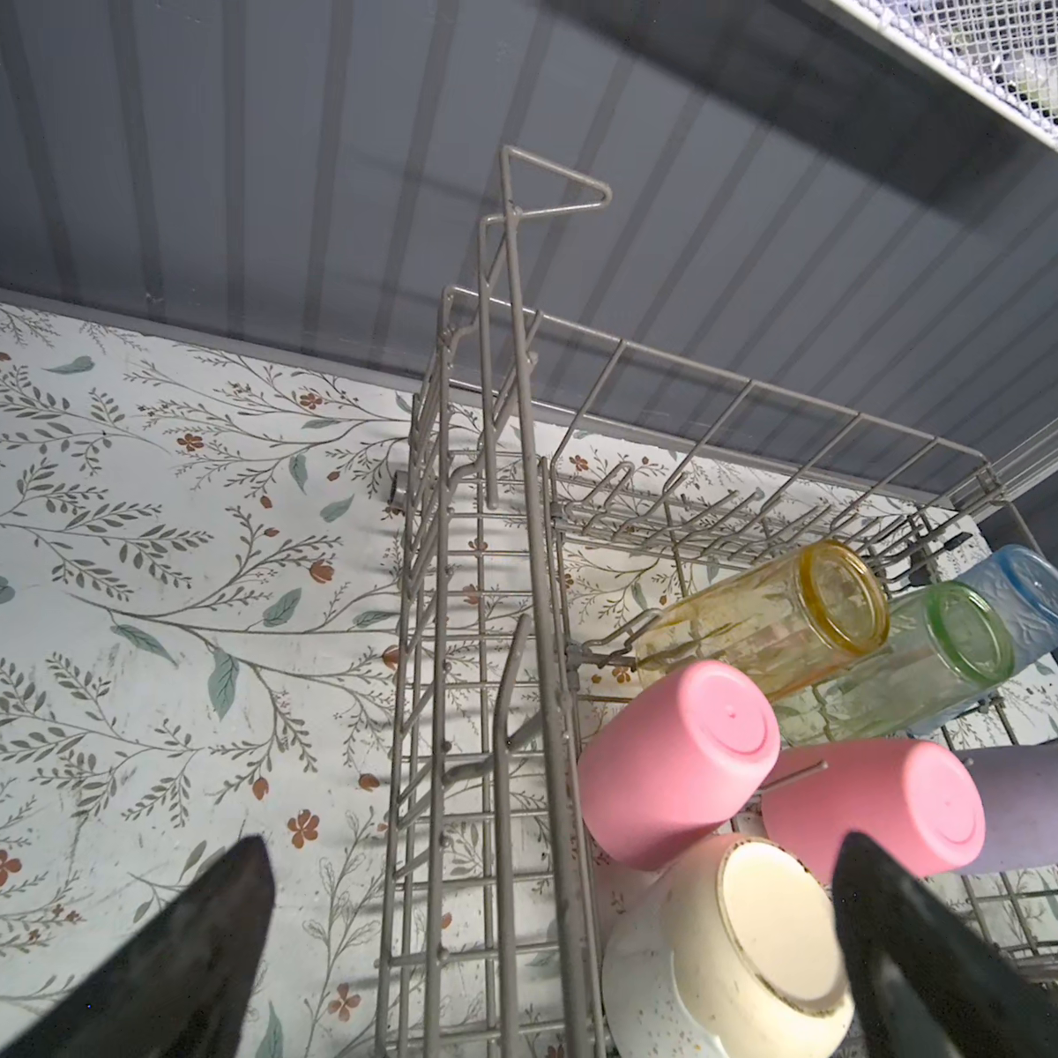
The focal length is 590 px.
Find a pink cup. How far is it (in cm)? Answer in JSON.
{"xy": [677, 762], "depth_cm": 28.4}
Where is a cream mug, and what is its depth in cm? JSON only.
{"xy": [724, 964], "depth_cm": 24.2}
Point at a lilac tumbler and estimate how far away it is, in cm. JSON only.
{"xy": [1054, 802], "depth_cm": 36.4}
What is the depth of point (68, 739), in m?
0.303
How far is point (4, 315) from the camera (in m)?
0.410
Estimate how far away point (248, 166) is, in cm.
40.4
